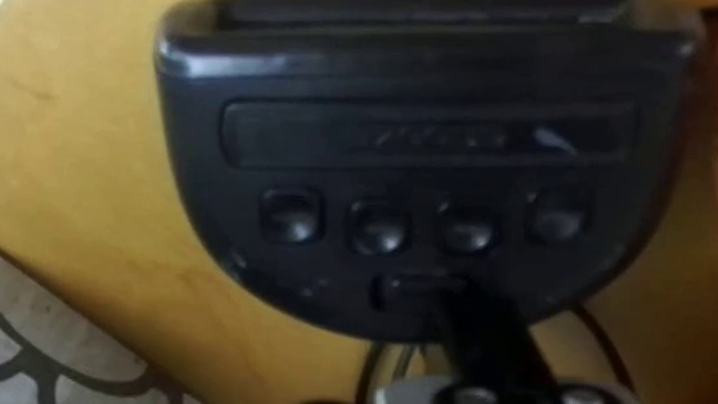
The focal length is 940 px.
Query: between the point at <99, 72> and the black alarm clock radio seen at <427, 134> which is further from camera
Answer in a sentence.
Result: The point at <99, 72> sits farther back.
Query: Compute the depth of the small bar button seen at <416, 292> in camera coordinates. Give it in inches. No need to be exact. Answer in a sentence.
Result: It's roughly 7 in from the lens.
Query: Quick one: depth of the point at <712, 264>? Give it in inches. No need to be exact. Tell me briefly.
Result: Close to 9 in.
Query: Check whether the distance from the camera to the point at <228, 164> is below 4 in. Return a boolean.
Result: false
